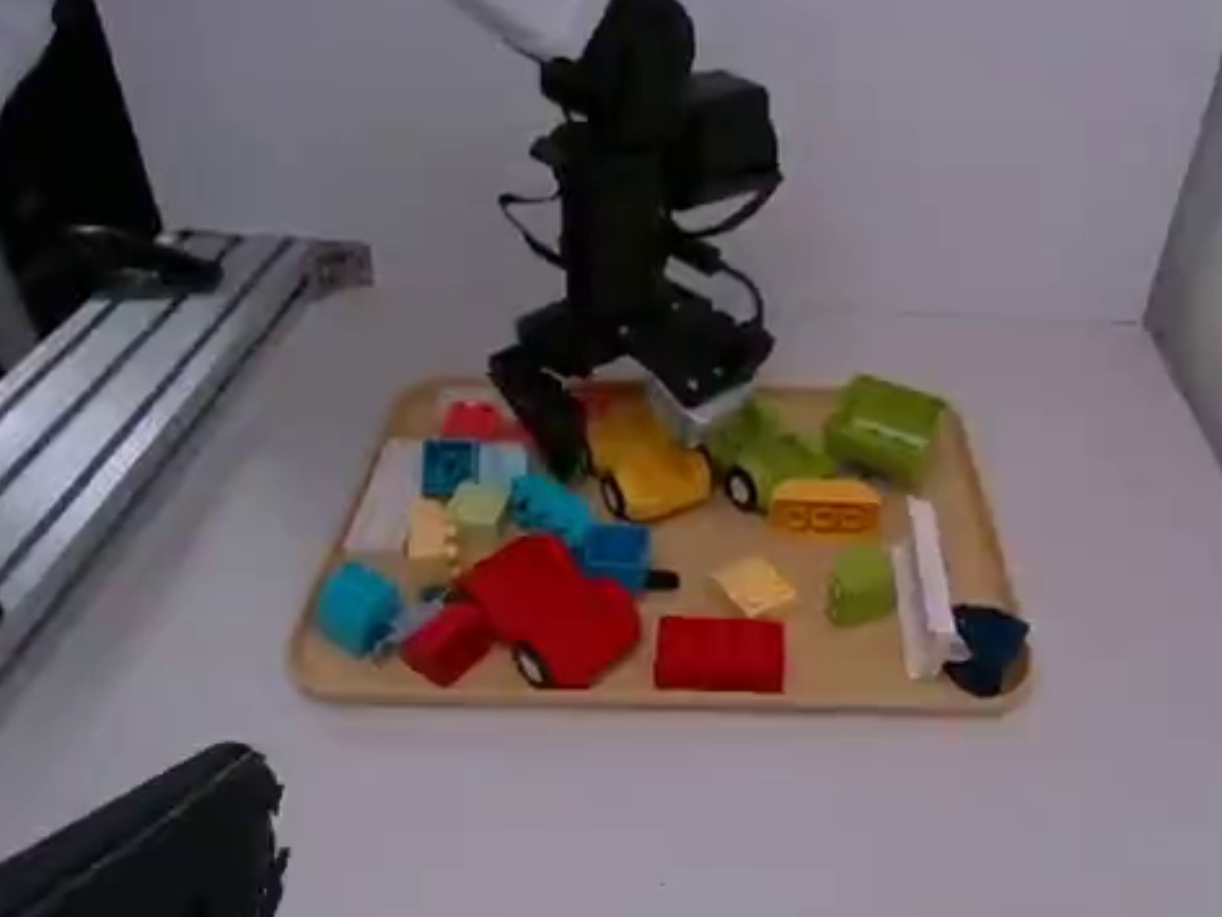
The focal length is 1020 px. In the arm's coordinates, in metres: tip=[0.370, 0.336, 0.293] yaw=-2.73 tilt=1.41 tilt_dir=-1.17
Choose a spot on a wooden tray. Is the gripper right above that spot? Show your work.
Wooden tray: pixel (627, 698)
Going straight down, the gripper lands: below the image
Error right in the image ~ -0.044 m
Error up in the image ~ 0.272 m
Image right, in the arm's axes = (cos(yaw), sin(yaw)) = (cos(-2.73), sin(-2.73)) = (-0.916, -0.400)
Image up, in the arm's axes = (-sin(yaw), cos(yaw)) = (0.400, -0.916)
Move = error right * image right + error up * image up = -0.044 * (-0.916, -0.400) + 0.272 * (0.400, -0.916) = (0.149, -0.232) m
Target = tip + move = (0.370, 0.336) + (0.149, -0.232) = (0.519, 0.104) m
Distance to move = sqrt(0.149**2 + (-0.232)**2) = 0.276 m
Lined up (within 0.02 m)? 0.276 >= 0.02, so no
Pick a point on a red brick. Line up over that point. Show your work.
Red brick: pixel (718, 654)
Going straight down, the gripper lands: below the image
Error right in the image ~ -0.001 m
Error up in the image ~ 0.290 m
Image right, in the arm's axes = (cos(yaw), sin(yaw)) = (cos(-2.73), sin(-2.73)) = (-0.916, -0.400)
Image up, in the arm's axes = (-sin(yaw), cos(yaw)) = (0.400, -0.916)
Move = error right * image right + error up * image up = -0.001 * (-0.916, -0.400) + 0.290 * (0.400, -0.916) = (0.117, -0.265) m
Target = tip + move = (0.370, 0.336) + (0.117, -0.265) = (0.487, 0.071) m
Distance to move = sqrt(0.117**2 + (-0.265)**2) = 0.290 m
Lined up before the move (within 0.02 m)? 0.290 >= 0.02, so no
